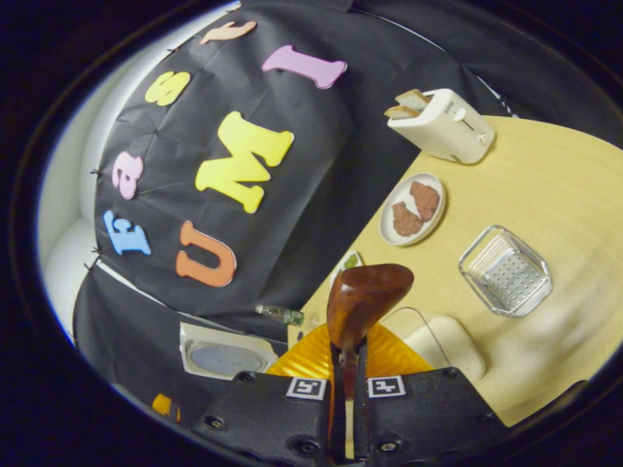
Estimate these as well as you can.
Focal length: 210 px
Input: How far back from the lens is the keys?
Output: I can't tell, because I don't see any keys.
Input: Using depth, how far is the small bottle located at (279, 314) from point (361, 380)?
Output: 0.60 m
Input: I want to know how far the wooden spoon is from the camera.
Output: 0.07 m
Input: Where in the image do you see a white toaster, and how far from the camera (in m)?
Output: (442, 123), 0.26 m
